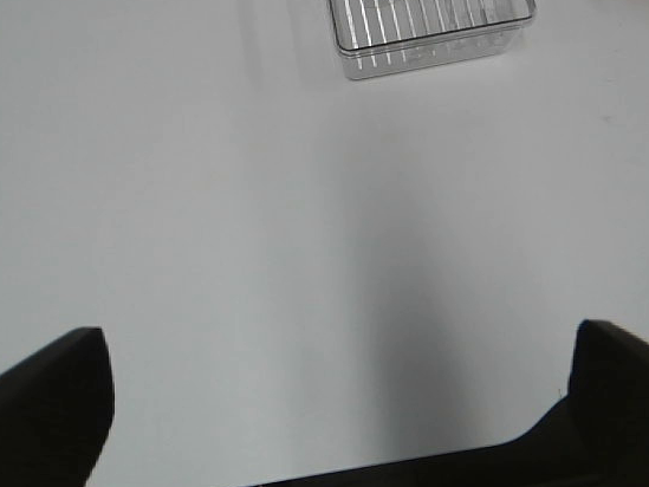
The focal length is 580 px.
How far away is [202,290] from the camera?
1.288 ft

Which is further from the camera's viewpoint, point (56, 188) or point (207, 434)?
point (56, 188)

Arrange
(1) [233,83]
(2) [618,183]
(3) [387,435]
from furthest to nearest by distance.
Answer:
1. (1) [233,83]
2. (2) [618,183]
3. (3) [387,435]

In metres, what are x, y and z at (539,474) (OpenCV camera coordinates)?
(0.129, 0.138, 0.358)

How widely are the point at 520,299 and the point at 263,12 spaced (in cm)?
27.9

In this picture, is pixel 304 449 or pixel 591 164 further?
pixel 591 164

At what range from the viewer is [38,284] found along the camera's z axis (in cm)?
40.0

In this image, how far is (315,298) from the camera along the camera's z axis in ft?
1.268

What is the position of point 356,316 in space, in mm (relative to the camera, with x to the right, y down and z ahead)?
(21, 47, 382)

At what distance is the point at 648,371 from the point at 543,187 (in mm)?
319

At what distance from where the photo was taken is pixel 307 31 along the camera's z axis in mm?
430

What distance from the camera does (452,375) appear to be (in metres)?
0.370

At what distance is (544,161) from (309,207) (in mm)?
165

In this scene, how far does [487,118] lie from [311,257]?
0.520ft

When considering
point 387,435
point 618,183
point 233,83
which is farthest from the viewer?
point 233,83

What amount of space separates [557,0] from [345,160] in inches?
7.89

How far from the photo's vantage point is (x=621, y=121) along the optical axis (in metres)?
0.400

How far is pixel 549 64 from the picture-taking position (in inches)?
16.27

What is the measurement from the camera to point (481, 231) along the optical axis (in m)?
0.389

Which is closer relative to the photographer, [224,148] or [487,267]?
[487,267]

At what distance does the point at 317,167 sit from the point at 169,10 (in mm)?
171

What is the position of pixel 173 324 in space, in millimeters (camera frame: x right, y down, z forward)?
(-99, 53, 389)

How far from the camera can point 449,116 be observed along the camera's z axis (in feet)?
1.342
